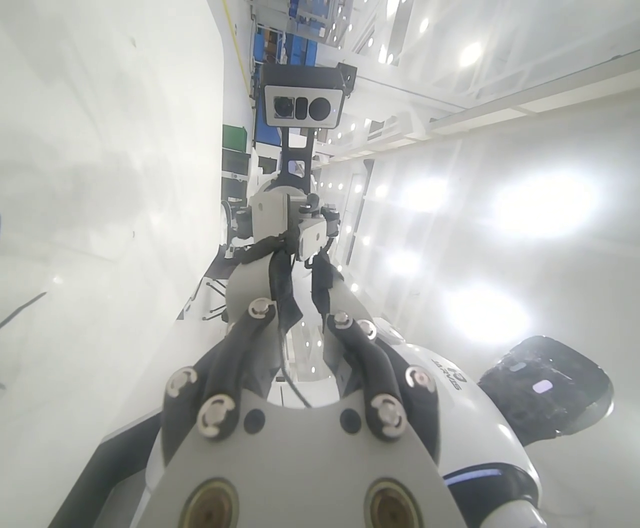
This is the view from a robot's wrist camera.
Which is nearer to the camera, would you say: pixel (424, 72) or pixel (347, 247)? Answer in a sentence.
Pixel (424, 72) is closer.
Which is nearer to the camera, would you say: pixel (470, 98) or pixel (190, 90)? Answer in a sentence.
Pixel (190, 90) is closer.
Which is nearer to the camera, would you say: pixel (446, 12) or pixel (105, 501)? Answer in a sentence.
Pixel (105, 501) is closer.
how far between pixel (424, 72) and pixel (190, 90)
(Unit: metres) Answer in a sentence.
It comes to 5.77 m.
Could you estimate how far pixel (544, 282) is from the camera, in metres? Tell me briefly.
Somewhere near 3.18 m.
